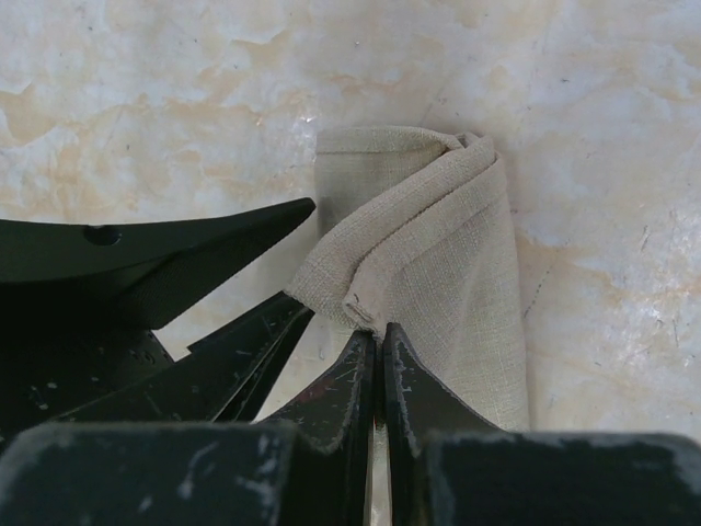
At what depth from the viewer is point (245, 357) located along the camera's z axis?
13.7 centimetres

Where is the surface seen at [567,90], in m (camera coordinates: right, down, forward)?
(0.080, -0.063, 0.166)

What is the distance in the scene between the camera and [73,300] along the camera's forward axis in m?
0.129

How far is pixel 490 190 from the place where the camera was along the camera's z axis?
15.9 centimetres

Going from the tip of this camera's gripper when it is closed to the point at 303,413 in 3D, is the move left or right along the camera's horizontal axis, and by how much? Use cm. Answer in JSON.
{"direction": "left", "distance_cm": 1.8}

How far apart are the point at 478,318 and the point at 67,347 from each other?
0.129m

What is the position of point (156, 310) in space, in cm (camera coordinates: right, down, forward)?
(-6.6, 1.6, 16.9)

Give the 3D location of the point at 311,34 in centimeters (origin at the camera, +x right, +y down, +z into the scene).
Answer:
(-1.6, -9.4, 19.8)

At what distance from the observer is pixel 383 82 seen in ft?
0.627

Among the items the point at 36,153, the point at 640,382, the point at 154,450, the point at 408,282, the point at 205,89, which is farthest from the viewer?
the point at 36,153

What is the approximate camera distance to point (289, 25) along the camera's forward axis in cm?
20.1

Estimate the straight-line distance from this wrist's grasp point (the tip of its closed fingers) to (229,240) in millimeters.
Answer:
59

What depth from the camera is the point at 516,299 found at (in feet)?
0.593

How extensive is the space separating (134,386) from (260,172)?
130 millimetres

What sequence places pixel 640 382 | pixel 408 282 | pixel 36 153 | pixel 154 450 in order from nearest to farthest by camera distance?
pixel 154 450, pixel 408 282, pixel 640 382, pixel 36 153

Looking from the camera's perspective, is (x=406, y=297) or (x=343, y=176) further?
(x=343, y=176)

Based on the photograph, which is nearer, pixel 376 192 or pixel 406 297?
pixel 406 297

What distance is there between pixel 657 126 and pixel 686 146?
1.2cm

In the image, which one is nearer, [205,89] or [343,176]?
[343,176]

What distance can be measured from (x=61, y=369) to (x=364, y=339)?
0.251 ft

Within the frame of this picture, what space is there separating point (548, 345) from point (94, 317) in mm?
163

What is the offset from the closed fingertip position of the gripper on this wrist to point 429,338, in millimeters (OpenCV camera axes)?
(18, 5, 16)

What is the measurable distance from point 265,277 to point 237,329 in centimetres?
9.3

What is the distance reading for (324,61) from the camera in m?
0.198

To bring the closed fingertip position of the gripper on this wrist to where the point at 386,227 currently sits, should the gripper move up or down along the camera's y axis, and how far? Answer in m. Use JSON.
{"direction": "up", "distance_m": 0.032}

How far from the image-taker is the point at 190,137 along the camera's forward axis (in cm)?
23.1

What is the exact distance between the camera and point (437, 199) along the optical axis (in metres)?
0.152
